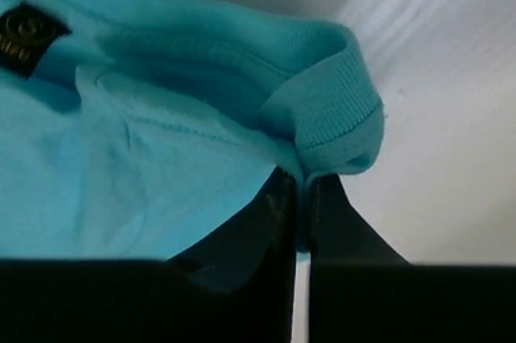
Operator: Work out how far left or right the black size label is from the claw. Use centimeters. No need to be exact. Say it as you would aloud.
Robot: nine centimetres to the left
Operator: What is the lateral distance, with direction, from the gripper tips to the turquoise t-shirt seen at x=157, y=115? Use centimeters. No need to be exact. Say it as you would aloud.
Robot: five centimetres to the left
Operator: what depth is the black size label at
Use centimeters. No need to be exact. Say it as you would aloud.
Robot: sixteen centimetres
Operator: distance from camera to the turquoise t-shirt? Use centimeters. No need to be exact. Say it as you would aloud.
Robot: sixteen centimetres
